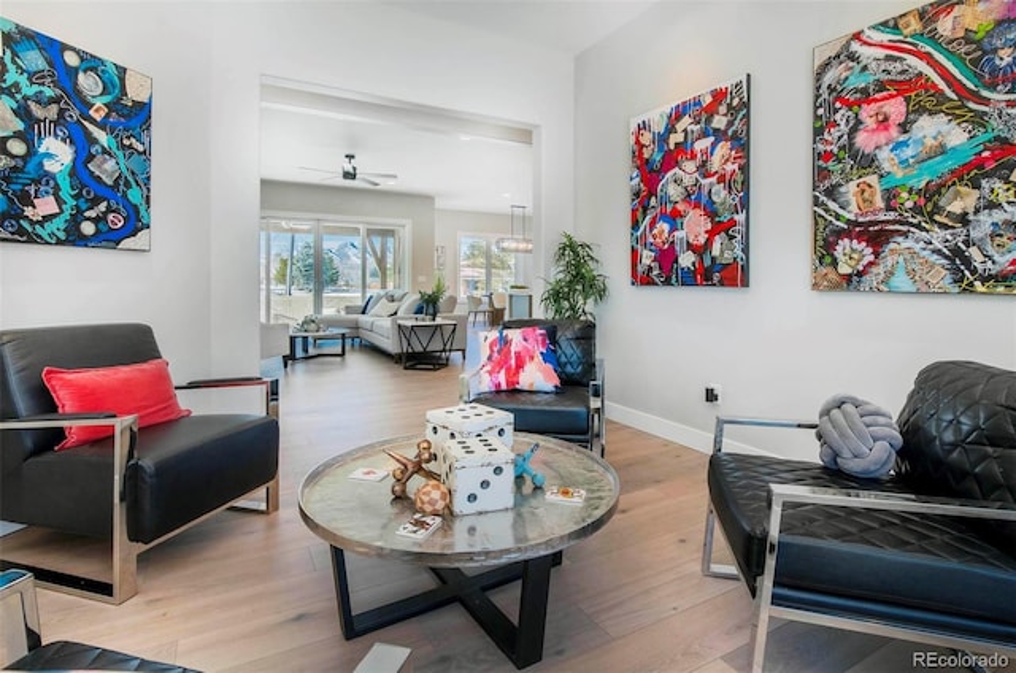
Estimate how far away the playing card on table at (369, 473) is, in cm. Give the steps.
Opposite edges: (352, 472), (388, 475)
True span ≈ 12.7 cm
Apparent span = √((388 - 352)² + (475 - 472)²) = 36 px
Focal length ≈ 530 px
Depth = focal length · true span / apparent span = 530 · 12.7 / 36 = 187.0 cm
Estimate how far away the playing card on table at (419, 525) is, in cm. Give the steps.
Opposite edges: (395, 532), (442, 519)
True span ≈ 13.4 cm
Apparent span = √((442 - 395)² + (532 - 519)²) = 49 px
Depth = focal length · true span / apparent span = 530 · 13.4 / 49 = 144.9 cm
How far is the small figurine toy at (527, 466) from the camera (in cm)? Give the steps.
Opposite edges: (534, 443), (541, 488)
True span ≈ 15.1 cm
Apparent span = √((541 - 534)² + (488 - 443)²) = 46 px
Depth = focal length · true span / apparent span = 530 · 15.1 / 46 = 174.0 cm
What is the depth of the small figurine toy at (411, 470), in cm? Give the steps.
Opposite edges: (391, 491), (440, 477)
True span ≈ 16.1 cm
Apparent span = √((440 - 391)² + (491 - 477)²) = 51 px
Depth = focal length · true span / apparent span = 530 · 16.1 / 51 = 167.3 cm
